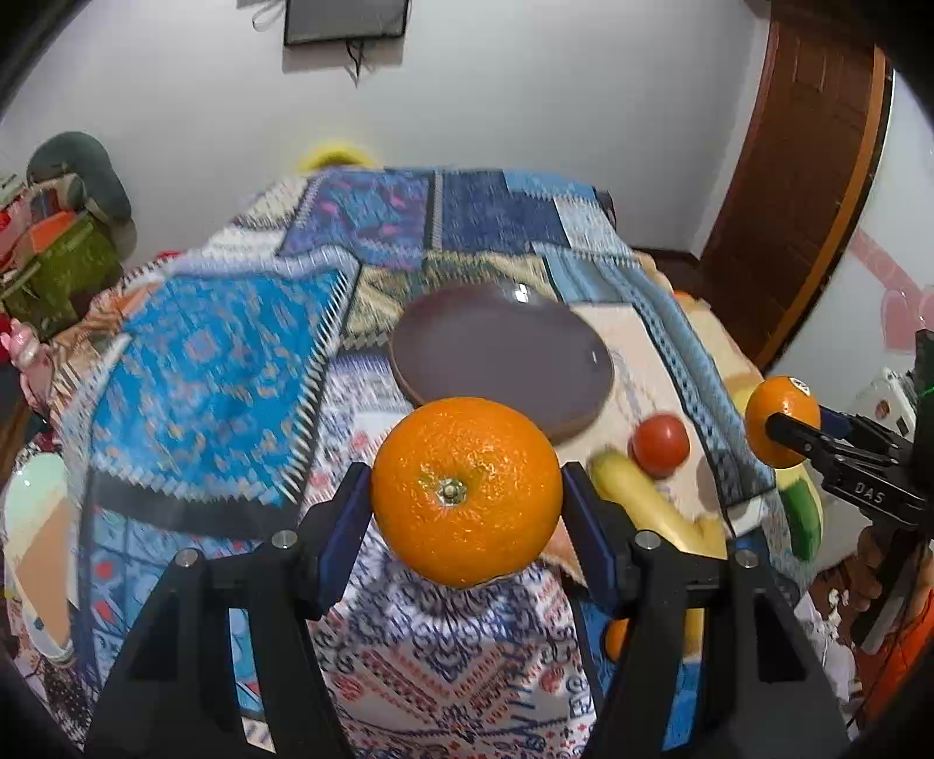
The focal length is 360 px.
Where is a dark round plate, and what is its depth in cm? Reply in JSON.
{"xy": [504, 344], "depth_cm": 33.0}
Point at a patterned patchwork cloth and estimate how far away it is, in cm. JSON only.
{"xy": [228, 401], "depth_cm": 23.2}
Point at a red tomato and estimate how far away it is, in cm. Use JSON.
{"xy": [659, 446], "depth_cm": 23.9}
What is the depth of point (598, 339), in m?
0.328
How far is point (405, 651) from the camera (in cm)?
14.7
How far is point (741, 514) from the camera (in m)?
0.234
